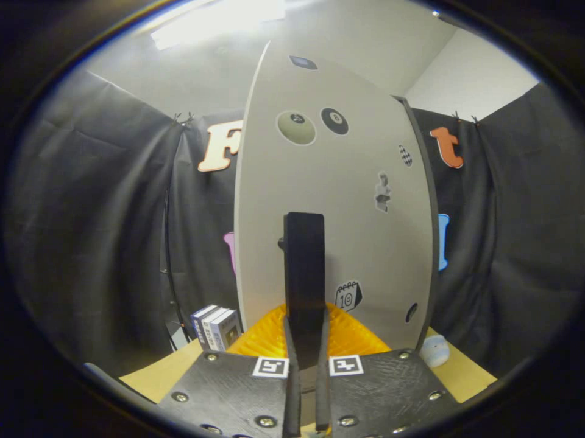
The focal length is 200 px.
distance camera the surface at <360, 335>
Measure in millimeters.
About 86 mm from the camera.
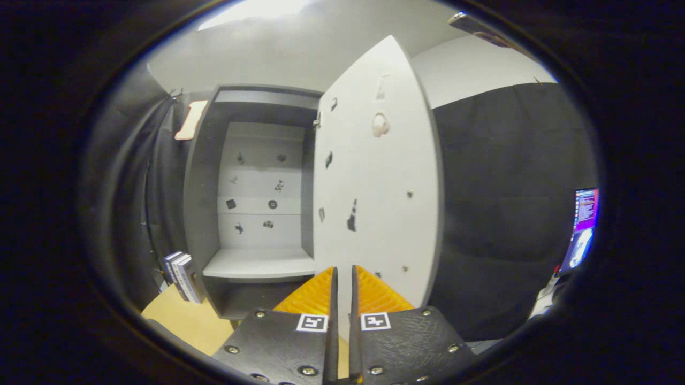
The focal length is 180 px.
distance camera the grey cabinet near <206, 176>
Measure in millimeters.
About 414 mm from the camera.
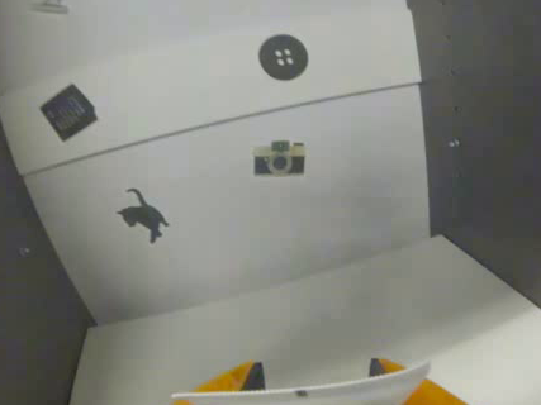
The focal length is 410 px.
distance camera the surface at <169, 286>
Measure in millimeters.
About 356 mm from the camera.
